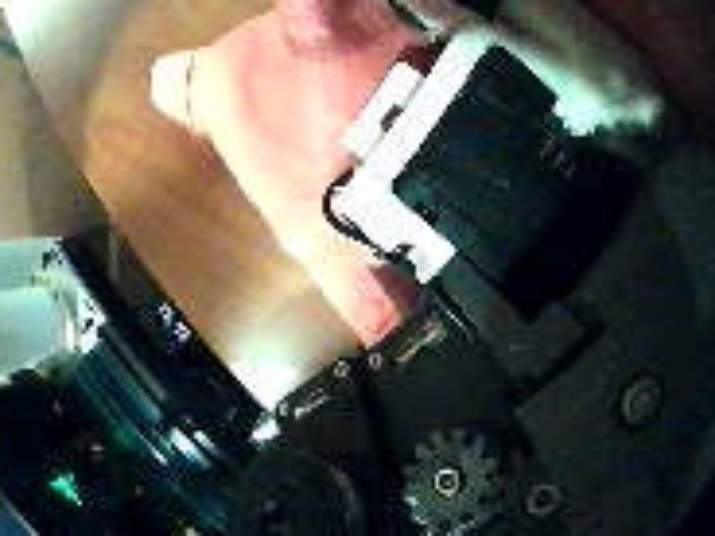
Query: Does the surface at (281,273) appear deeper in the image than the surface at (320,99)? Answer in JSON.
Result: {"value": true}
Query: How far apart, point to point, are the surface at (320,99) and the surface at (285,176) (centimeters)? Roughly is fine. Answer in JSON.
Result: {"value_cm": 4}
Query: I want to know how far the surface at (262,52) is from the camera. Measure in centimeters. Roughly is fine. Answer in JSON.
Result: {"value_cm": 11}
